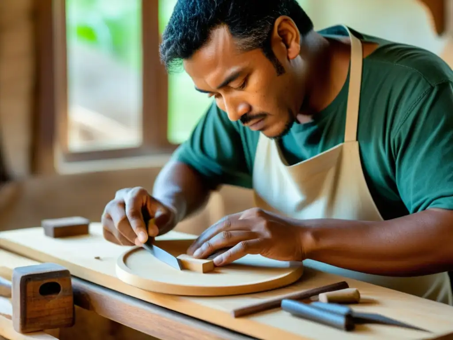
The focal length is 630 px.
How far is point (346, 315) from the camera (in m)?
1.10
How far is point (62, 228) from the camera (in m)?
1.85
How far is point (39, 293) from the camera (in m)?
1.35
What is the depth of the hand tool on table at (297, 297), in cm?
119.5
